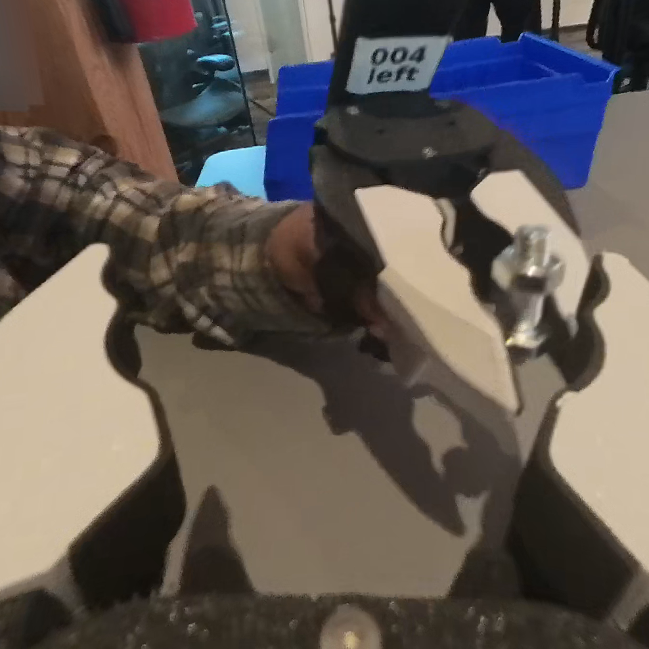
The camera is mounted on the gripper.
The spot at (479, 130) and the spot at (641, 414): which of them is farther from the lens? spot at (479, 130)
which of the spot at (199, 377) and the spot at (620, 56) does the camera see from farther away spot at (620, 56)
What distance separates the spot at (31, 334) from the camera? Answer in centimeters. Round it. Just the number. 9
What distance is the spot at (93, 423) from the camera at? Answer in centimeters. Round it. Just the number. 8
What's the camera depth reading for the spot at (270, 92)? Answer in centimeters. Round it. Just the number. 393
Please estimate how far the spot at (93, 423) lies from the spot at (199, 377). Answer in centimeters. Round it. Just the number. 26
